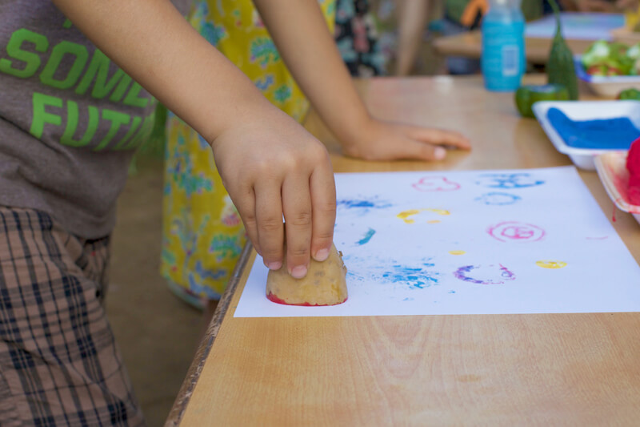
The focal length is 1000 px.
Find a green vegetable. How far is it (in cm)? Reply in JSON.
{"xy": [538, 95], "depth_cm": 110.7}
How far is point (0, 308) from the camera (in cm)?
74.5
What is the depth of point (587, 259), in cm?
71.6
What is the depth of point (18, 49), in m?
0.75
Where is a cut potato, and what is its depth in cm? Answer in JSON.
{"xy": [311, 283], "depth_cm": 67.0}
